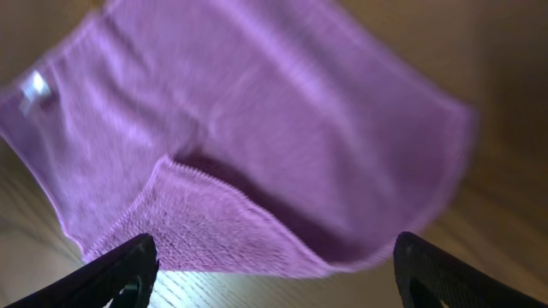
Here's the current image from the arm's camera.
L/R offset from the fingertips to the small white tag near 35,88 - 21 centimetres left
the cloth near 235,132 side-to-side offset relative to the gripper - 3 centimetres left
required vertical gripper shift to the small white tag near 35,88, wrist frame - 2 centimetres up
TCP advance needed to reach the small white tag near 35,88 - 18 centimetres
